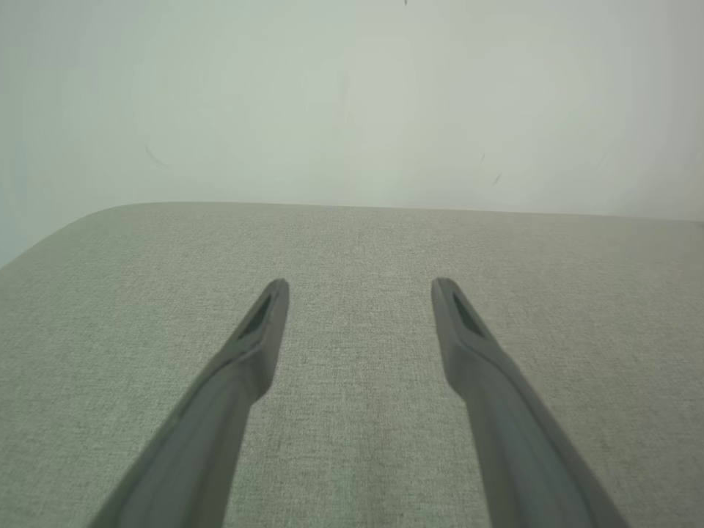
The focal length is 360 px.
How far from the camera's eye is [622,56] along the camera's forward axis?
1.774 feet

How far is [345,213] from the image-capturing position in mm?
445

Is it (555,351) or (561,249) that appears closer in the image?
(555,351)

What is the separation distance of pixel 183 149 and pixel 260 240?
1.134 ft

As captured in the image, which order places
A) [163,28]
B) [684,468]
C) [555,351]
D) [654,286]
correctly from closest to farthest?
[684,468]
[555,351]
[654,286]
[163,28]

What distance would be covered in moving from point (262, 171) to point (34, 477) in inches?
20.88

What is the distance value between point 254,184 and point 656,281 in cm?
57.7

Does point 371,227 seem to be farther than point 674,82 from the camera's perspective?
No

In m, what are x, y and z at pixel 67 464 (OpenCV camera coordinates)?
(-0.148, 0.104, 0.173)

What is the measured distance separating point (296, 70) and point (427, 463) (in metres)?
0.566

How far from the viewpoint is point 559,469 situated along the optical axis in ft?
0.177

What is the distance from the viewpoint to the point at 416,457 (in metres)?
0.181

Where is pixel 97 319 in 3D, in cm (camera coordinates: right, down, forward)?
(-19.2, 4.2, 26.2)

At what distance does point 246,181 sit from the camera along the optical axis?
62.9cm

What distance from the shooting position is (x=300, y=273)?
310 mm

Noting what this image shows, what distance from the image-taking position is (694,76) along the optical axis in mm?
548

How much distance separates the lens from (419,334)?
25.1cm

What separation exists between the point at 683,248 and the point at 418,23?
463 mm

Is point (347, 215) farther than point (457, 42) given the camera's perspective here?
No

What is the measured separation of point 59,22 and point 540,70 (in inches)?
28.74

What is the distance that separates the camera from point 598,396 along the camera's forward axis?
21.1 centimetres

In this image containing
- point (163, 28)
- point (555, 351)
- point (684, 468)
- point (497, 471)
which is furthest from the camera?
point (163, 28)

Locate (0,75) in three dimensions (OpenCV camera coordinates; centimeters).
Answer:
(-55.0, -29.6, 53.2)
